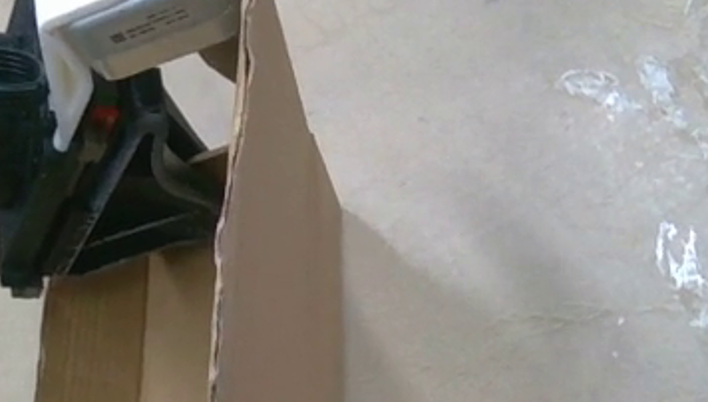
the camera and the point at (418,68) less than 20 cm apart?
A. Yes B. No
B
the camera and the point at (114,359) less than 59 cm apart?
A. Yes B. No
A
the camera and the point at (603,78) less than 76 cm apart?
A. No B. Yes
B
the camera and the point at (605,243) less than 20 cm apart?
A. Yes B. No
B
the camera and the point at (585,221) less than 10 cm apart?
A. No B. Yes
A
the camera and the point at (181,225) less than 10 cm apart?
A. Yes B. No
B
